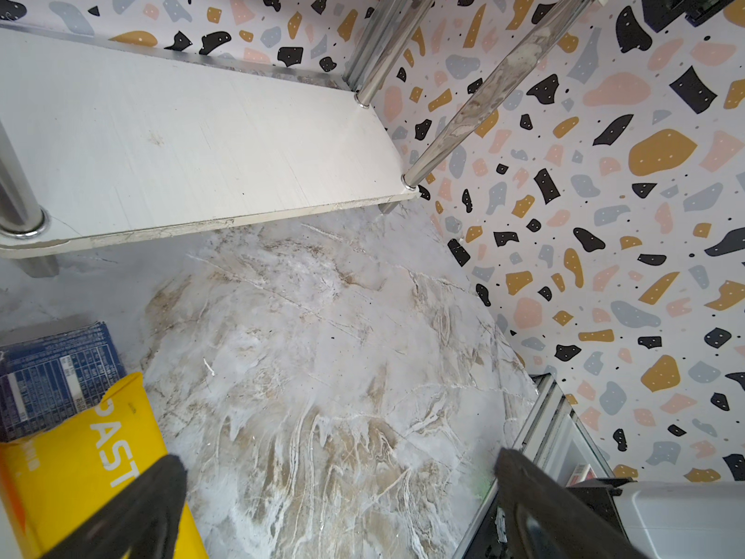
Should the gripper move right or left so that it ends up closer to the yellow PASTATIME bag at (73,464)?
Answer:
left
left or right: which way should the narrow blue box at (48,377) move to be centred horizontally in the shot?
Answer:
right
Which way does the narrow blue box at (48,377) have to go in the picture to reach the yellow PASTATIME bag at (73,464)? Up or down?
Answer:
down
